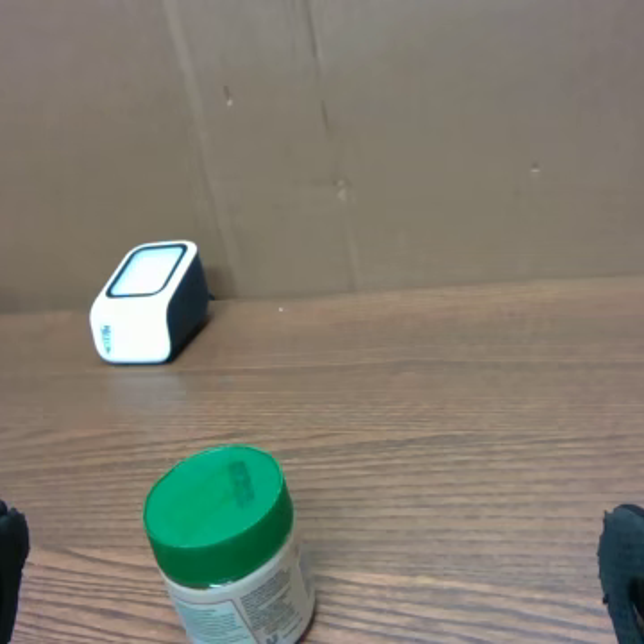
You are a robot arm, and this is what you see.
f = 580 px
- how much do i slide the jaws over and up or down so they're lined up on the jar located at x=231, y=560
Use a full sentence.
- For a straight-on approach to the jar located at x=231, y=560, shift the end effector 39 mm to the left and 121 mm down.
